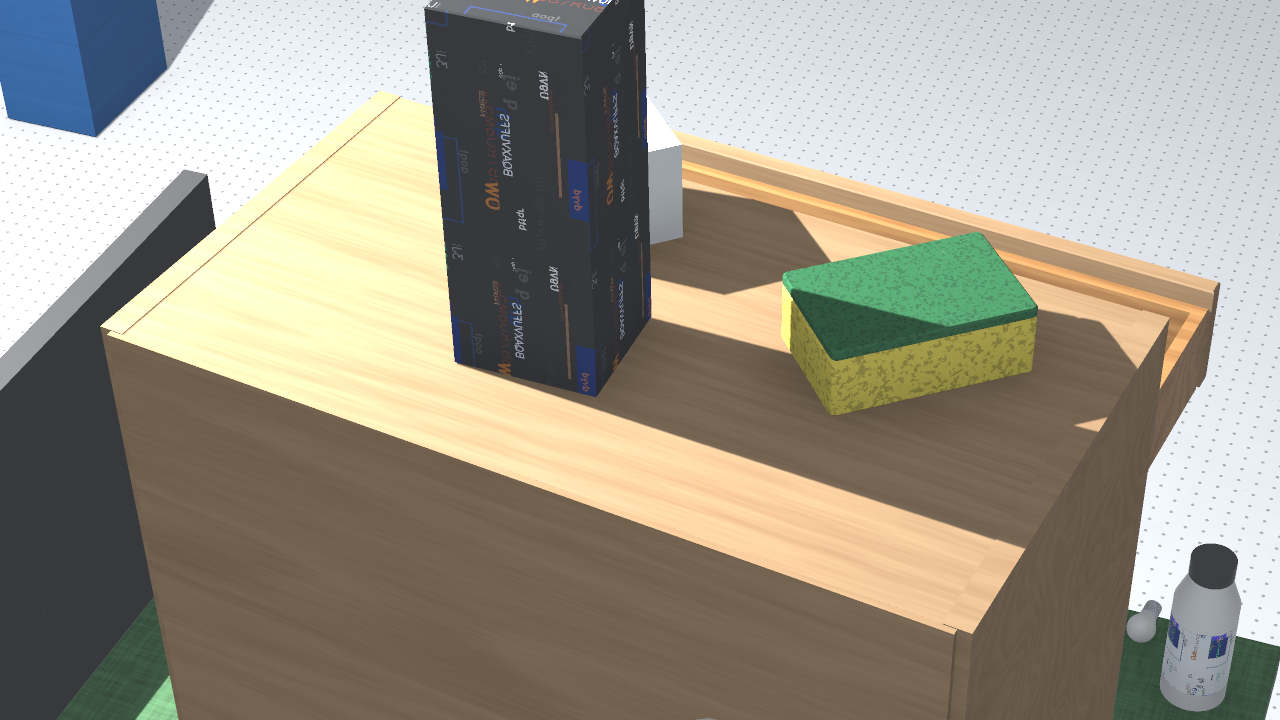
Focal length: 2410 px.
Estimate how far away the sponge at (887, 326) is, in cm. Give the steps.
True size ≈ 11.9 cm
Endpoints: (789, 348), (1029, 295)
Size in the image = √((1029 − 789)² + (348 − 295)²) = 246 px
Distance = focal length × true size / size in the image = 2410 × 11.9 / 246 = 116.6 cm
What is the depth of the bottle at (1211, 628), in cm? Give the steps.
True size ≈ 4.3 cm
Endpoints: (1169, 621), (1236, 632)
Size in the image = √((1236 − 1169)² + (632 − 621)²) = 68 px
Distance = focal length × true size / size in the image = 2410 × 4.3 / 68 = 152.4 cm
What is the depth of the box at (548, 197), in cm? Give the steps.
True size ≈ 10.2 cm
Endpoints: (441, 200), (648, 195)
Size in the image = √((648 − 441)² + (200 − 195)²) = 207 px
Distance = focal length × true size / size in the image = 2410 × 10.2 / 207 = 118.8 cm
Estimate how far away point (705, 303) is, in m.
1.225
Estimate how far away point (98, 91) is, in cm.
341.4
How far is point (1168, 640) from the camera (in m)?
1.603
